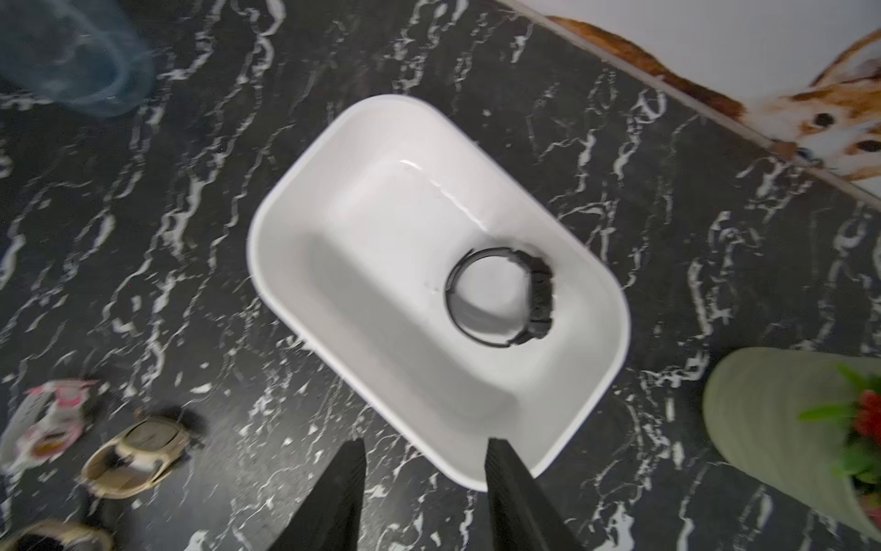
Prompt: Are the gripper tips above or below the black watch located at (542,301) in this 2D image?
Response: Below.

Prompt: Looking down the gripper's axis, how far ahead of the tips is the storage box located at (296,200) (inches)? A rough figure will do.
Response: 6 in.

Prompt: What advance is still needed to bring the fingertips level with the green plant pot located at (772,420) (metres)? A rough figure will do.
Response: 0.09 m.

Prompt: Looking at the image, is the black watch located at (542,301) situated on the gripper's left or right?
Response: Right.

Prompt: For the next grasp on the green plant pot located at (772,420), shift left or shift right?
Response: Right.

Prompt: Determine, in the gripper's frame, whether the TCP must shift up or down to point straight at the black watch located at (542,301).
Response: Down.

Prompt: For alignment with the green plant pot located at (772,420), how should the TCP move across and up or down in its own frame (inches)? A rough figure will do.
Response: Right by 9 in, down by 4 in.

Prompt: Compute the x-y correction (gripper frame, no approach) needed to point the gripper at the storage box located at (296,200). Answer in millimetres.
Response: Left by 98 mm, up by 35 mm.

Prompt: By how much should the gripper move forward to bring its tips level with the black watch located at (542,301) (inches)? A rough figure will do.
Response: 5 in.

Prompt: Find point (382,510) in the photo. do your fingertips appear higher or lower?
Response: Higher.

